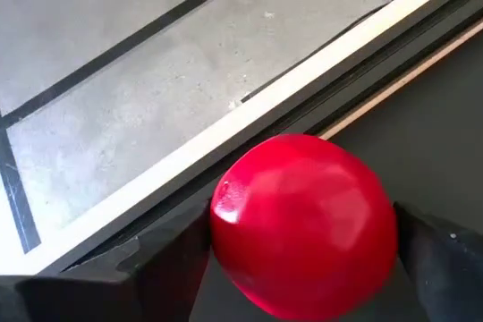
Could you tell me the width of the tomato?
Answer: 0.058 meters.
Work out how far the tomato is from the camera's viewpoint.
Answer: 0.084 meters.
